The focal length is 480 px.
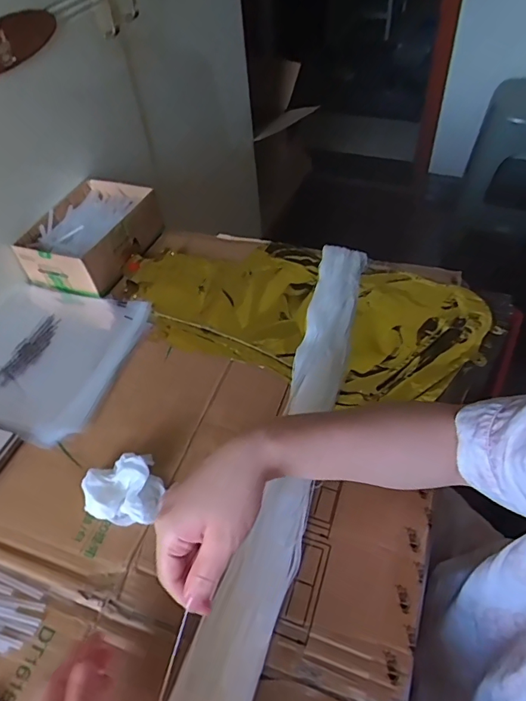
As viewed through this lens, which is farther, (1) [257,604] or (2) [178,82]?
(2) [178,82]

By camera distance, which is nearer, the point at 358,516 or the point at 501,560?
the point at 501,560

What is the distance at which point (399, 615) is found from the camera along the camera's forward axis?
39.7 cm

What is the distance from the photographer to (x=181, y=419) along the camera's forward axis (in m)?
0.53

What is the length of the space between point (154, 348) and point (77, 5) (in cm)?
52.8

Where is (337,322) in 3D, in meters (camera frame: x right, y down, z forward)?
(0.092, -0.035, 0.590)

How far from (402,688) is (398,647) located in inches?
1.07

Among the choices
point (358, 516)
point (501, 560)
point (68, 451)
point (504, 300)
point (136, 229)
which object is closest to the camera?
point (501, 560)

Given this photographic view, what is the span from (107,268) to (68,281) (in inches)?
2.29

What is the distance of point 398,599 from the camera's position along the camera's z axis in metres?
0.40

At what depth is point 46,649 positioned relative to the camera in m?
0.39

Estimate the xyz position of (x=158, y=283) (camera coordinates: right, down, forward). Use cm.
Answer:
(-14.8, -9.5, 67.0)

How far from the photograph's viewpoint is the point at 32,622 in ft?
1.32

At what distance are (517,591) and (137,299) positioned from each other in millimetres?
537

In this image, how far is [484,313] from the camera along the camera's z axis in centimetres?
61.6

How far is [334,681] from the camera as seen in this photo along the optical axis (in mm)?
371

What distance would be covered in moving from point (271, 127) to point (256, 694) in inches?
62.97

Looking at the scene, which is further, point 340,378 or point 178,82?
point 178,82

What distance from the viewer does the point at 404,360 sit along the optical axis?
22.39 inches

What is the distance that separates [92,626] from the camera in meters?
0.40

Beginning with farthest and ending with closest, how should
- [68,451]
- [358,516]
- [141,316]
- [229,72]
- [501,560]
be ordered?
1. [229,72]
2. [141,316]
3. [68,451]
4. [358,516]
5. [501,560]

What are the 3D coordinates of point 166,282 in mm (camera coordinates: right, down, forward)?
(-138, -97, 679)

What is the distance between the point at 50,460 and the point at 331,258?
17.57 inches
